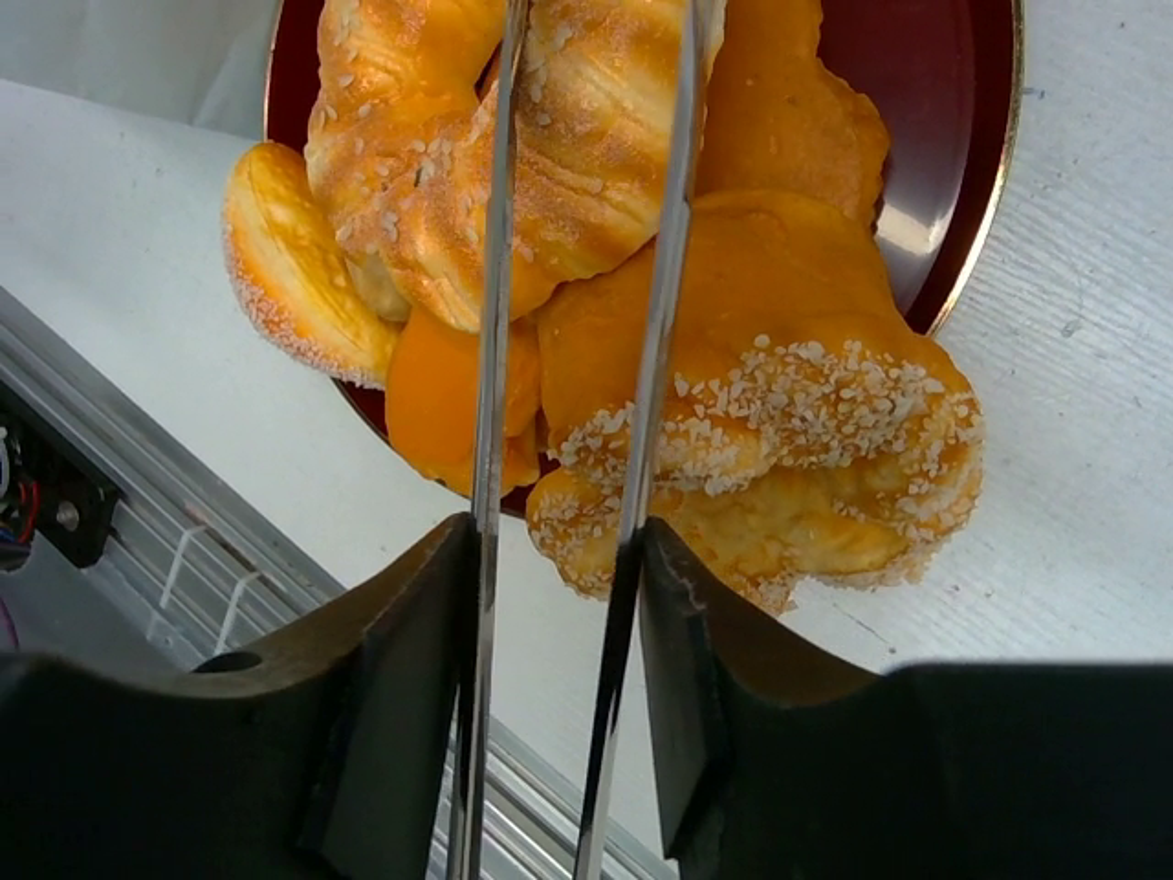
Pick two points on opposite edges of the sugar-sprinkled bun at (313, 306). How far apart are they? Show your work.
Real size ≈ 9.9 cm
Edge pixels: (235, 167), (358, 384)
Size in the image = √((358 − 235)² + (384 − 167)²) = 249 px
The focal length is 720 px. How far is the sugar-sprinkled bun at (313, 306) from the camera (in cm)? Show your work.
Distance = focal length × real size ÷ size in the image = 720 × 9.9 ÷ 249 = 28.6 cm
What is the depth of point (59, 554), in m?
0.49
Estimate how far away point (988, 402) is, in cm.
25.2
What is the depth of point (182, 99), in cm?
30.2
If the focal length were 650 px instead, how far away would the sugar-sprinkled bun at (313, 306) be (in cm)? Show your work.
Distance = focal length × real size ÷ size in the image = 650 × 9.9 ÷ 249 = 25.8 cm
